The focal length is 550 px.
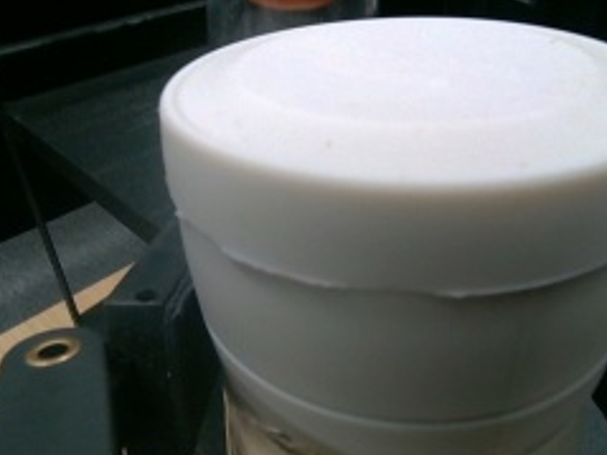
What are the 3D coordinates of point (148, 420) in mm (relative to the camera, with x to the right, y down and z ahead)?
(-20, 25, 76)

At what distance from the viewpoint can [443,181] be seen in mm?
44

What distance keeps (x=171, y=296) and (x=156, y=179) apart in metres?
0.15

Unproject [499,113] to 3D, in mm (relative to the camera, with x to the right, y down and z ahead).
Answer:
(19, -11, 53)

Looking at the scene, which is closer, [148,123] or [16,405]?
[16,405]

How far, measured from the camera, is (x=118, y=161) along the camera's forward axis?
9.04 inches

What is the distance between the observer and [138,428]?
0.08m

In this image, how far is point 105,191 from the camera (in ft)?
0.70

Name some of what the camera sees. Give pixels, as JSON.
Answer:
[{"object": "lid", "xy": [422, 161]}]

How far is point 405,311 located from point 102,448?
3.1 centimetres

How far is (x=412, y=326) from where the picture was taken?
50 mm

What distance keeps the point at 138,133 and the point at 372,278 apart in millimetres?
223

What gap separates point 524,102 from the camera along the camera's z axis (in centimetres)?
5.5

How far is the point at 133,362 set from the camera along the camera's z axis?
7.2 cm

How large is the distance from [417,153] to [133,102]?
0.26 meters

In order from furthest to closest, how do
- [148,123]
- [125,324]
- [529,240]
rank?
1. [148,123]
2. [125,324]
3. [529,240]

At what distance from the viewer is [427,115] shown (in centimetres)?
5.3

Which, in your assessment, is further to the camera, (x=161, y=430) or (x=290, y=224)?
(x=161, y=430)
